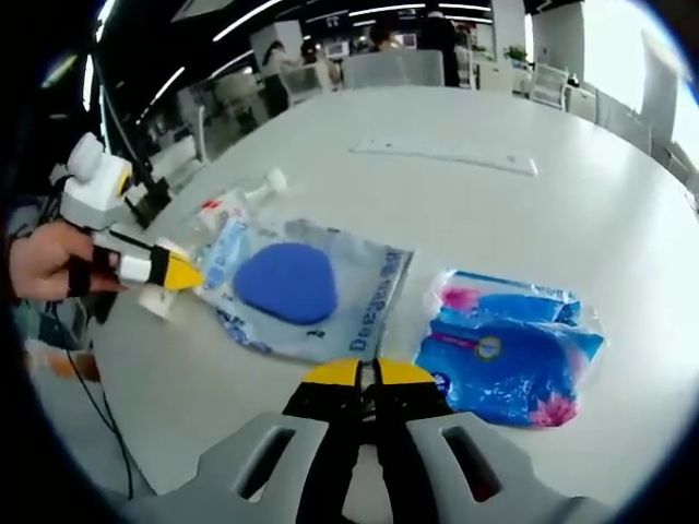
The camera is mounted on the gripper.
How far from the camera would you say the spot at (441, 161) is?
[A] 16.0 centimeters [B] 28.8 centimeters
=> [B] 28.8 centimeters
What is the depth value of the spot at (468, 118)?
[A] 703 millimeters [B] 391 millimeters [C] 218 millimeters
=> [B] 391 millimeters
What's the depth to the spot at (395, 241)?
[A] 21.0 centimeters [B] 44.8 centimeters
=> [A] 21.0 centimeters
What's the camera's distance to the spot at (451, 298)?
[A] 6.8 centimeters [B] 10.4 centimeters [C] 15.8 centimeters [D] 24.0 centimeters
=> [C] 15.8 centimeters
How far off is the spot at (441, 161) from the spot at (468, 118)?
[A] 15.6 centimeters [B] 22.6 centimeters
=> [B] 22.6 centimeters
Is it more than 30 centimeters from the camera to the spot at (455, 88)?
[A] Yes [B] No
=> [A] Yes
